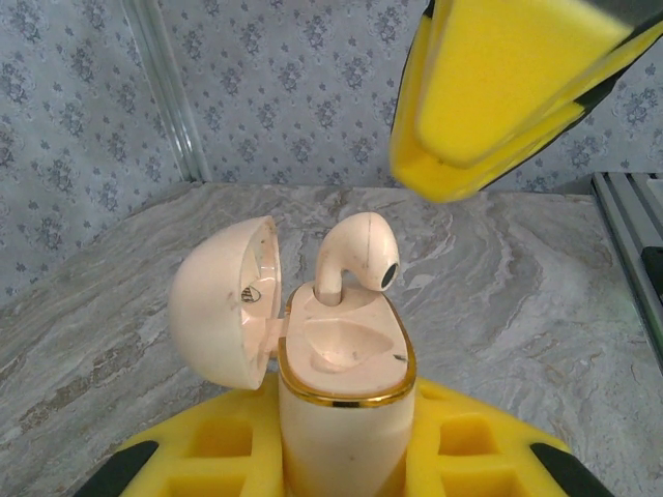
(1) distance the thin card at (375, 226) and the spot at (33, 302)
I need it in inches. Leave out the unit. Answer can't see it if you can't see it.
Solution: can't see it
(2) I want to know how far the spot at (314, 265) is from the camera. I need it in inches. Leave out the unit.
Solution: 19.6
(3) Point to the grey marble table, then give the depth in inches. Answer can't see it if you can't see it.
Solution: (540, 299), 15.9 inches
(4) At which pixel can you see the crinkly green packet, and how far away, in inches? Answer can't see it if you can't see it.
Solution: can't see it
